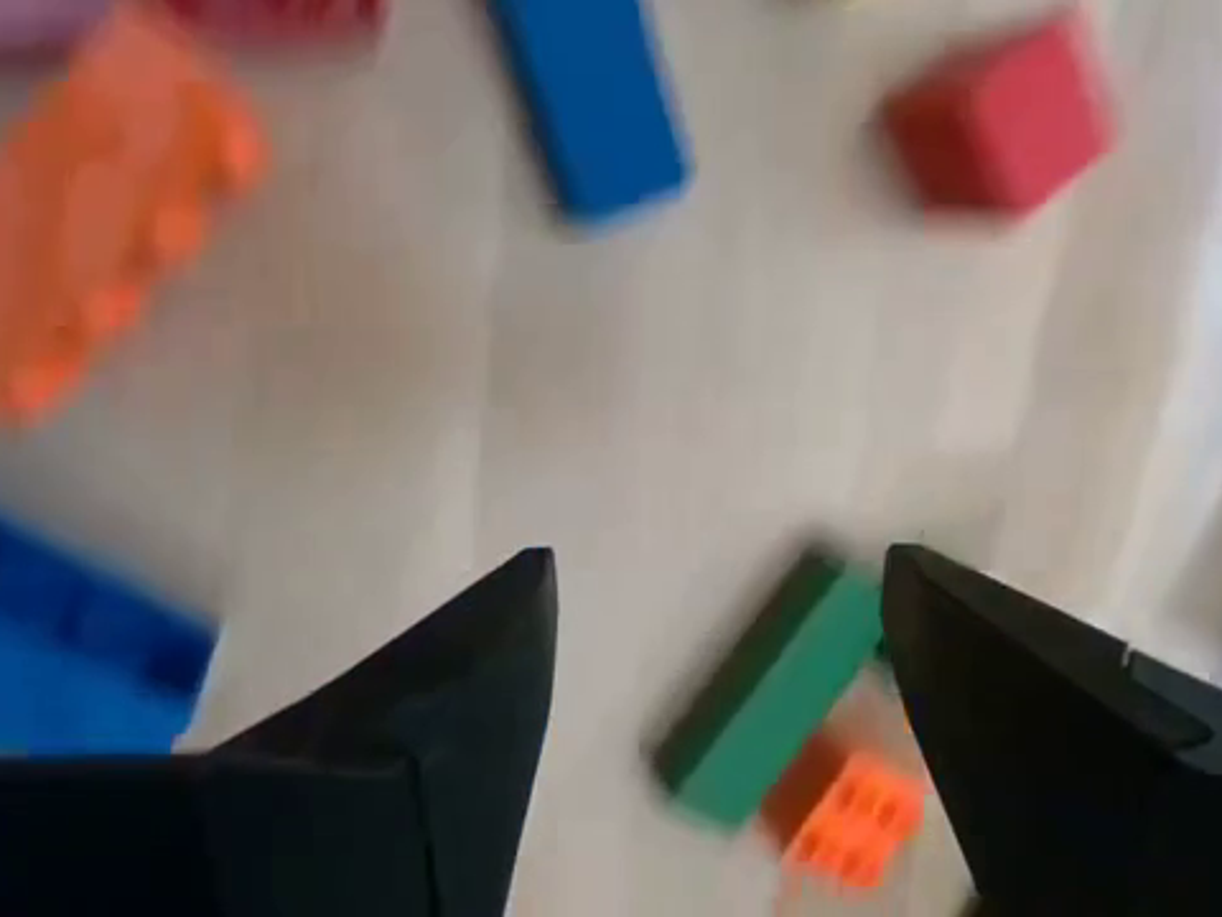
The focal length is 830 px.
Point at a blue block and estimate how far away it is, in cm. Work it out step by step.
Location: (574, 39)
Endpoints: (531, 116), (658, 72)
Span in pixels = √((658 − 531)² + (116 − 72)²) = 134 px
Real span ≈ 2.5 cm
Distance from the camera = focal length × real span ÷ span in pixels = 830 × 2.5 ÷ 134 = 15.5 cm
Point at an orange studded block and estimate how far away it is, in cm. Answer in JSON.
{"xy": [3, 304], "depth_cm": 11.4}
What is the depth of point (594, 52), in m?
0.147
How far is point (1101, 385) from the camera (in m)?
0.224
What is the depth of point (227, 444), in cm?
15.8
